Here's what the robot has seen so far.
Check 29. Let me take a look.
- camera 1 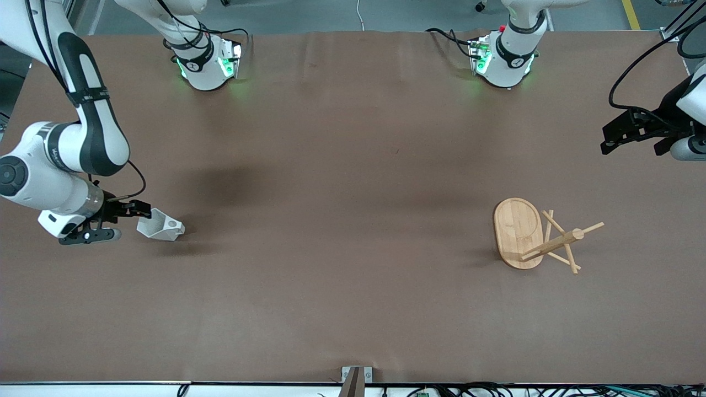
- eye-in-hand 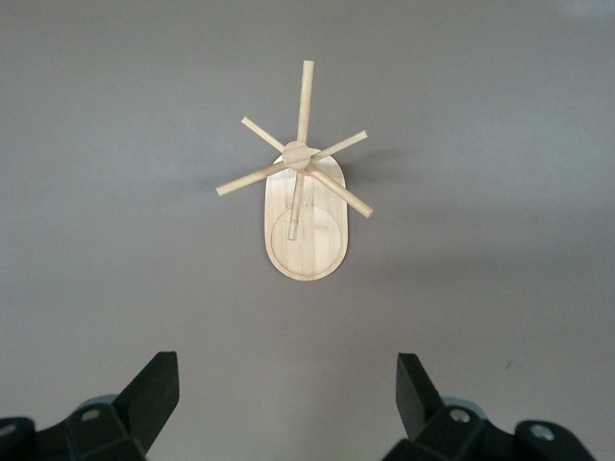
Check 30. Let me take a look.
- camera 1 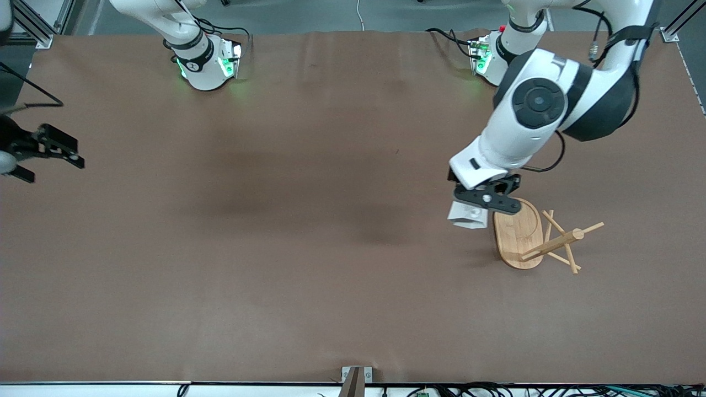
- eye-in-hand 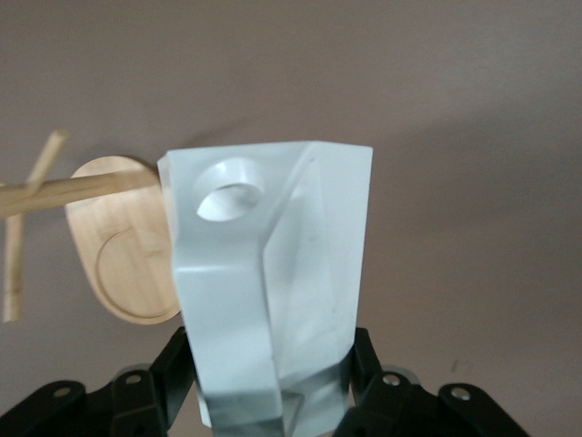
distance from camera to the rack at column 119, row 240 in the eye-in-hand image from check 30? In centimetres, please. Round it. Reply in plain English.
That's 43 centimeters.
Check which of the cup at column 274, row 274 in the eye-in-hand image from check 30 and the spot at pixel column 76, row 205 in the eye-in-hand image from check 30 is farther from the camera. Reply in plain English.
The spot at pixel column 76, row 205 in the eye-in-hand image from check 30 is the farther one.
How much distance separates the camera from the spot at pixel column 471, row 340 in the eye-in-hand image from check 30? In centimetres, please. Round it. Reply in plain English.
Somewhere near 45 centimeters.
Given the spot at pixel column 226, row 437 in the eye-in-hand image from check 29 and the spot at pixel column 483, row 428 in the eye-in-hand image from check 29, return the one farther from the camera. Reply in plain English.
The spot at pixel column 226, row 437 in the eye-in-hand image from check 29 is farther.
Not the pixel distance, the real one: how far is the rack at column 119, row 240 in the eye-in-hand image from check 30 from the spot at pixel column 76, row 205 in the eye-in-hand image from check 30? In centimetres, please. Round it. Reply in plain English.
I get 7 centimeters.
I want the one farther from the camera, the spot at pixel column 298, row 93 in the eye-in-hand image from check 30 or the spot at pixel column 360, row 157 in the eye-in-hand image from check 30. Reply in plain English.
The spot at pixel column 298, row 93 in the eye-in-hand image from check 30 lies farther out.
